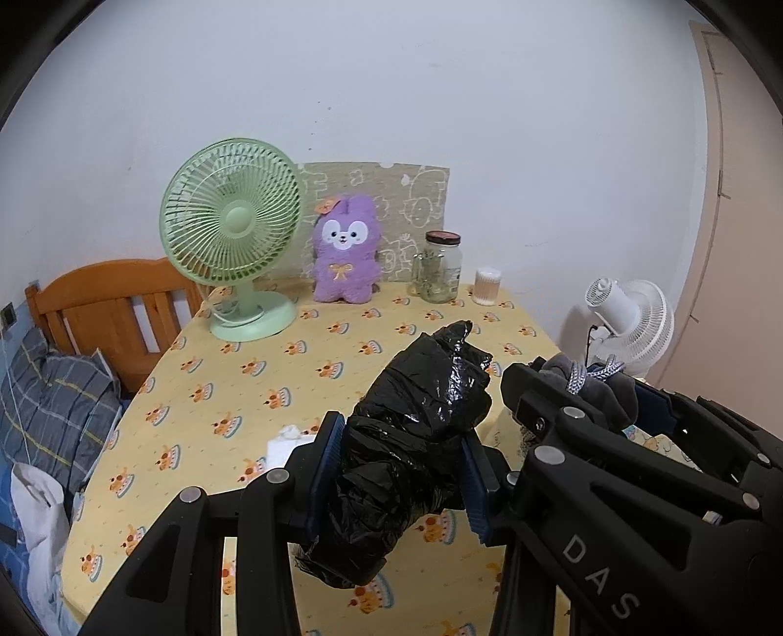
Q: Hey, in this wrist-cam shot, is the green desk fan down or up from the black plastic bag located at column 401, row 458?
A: up
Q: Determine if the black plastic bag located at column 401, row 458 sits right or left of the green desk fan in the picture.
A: right
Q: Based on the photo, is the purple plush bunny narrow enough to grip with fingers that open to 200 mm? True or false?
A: true
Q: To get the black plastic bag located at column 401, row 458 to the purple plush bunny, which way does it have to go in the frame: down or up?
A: up
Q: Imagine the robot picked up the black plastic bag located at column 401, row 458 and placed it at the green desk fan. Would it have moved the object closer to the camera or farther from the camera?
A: farther
